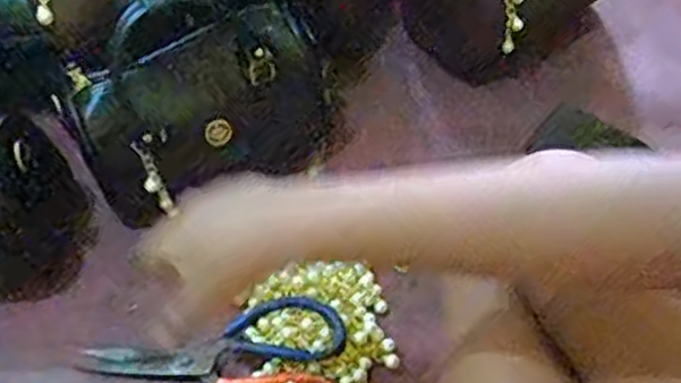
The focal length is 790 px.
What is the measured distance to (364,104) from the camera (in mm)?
816

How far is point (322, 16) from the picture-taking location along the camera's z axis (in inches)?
31.73

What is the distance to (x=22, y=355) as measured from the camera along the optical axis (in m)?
0.689

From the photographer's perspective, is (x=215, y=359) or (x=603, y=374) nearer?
(x=603, y=374)

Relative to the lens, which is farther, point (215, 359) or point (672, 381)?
point (215, 359)

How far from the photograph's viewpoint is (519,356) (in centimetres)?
49.1

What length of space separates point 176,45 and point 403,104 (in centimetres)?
24.5

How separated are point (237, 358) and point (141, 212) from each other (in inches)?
6.84

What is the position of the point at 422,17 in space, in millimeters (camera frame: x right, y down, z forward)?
(85, -179, 812)

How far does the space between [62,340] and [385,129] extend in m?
0.366

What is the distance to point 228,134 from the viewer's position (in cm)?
72.1

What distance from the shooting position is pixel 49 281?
70.7 cm

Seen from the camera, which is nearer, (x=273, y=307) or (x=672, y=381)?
(x=672, y=381)

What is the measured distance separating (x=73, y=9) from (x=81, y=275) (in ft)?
0.734

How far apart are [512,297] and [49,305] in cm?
41.8

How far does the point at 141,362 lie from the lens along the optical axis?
0.671 meters

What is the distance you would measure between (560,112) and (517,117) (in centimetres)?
4.5

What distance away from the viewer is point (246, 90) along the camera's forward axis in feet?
2.382

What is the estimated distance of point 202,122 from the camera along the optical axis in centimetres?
73.4

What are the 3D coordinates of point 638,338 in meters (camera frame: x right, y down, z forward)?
(0.182, 0.089, 0.465)

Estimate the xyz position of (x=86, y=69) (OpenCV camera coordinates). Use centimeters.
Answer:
(-21.3, -10.3, 69.1)
